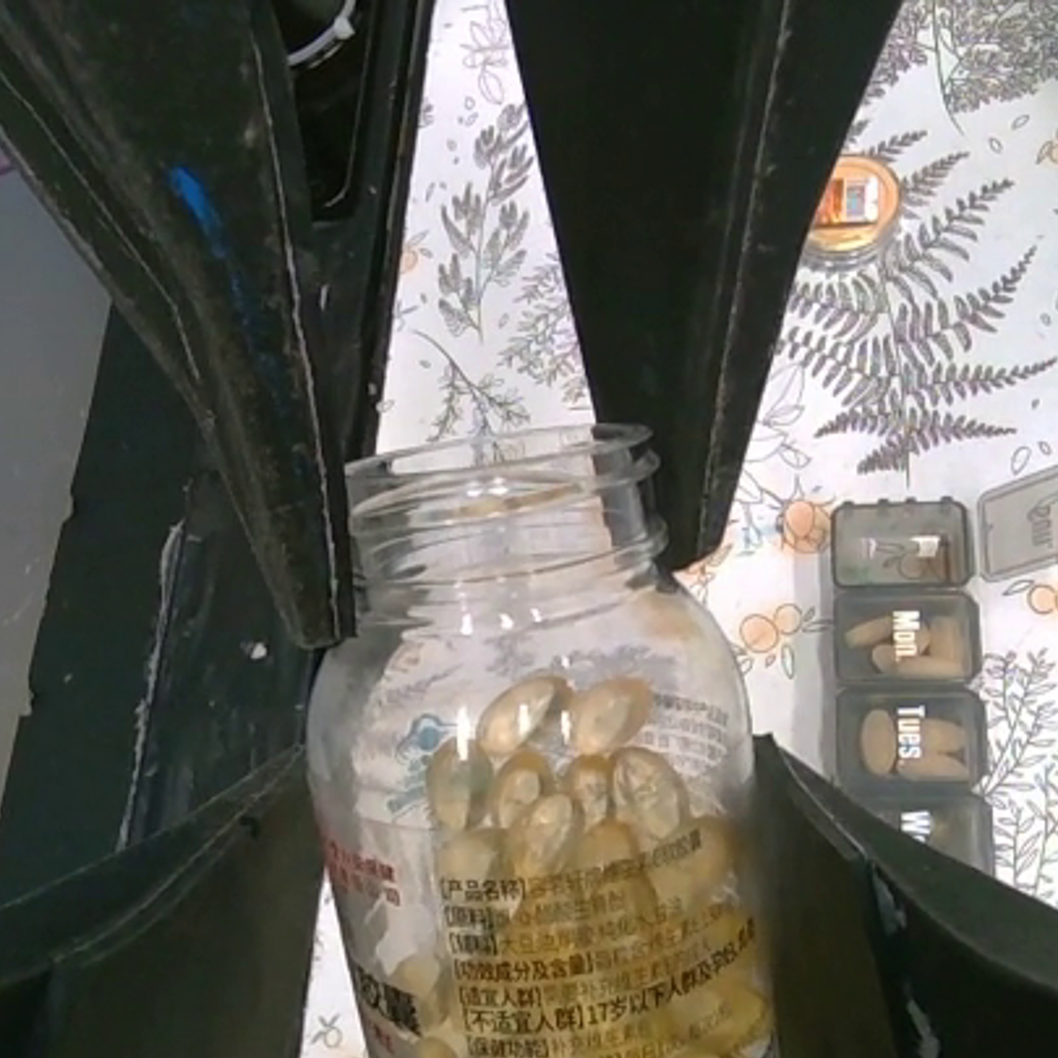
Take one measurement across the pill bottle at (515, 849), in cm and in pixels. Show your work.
Actual size ≈ 4.7 cm
Edge pixels: (327, 865), (749, 830)
Size in the image = √((749 − 327)² + (865 − 830)²) = 423 px
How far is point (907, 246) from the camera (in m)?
0.351
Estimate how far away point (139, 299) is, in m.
0.103
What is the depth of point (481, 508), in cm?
10.1
